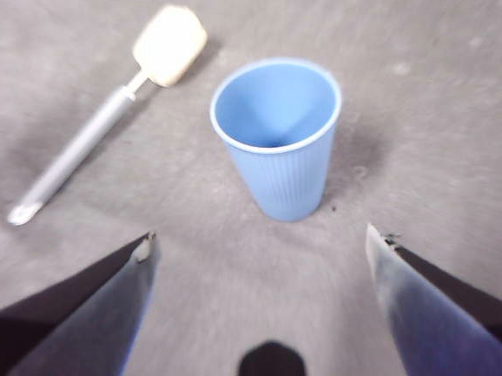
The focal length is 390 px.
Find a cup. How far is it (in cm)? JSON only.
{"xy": [278, 137], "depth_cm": 30.8}
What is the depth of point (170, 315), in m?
0.282
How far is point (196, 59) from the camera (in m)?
0.454
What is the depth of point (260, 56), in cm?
44.4
